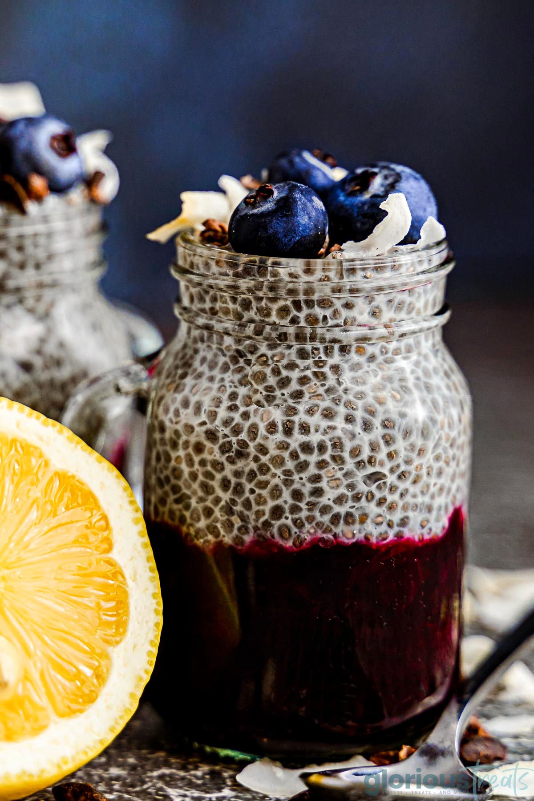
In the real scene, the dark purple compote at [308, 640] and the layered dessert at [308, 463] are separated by 0.030 m, point to point.
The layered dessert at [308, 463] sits 0.241 m from the camera.
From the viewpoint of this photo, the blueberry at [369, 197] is 0.246 m away.
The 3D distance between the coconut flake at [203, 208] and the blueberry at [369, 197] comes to 0.031 m.
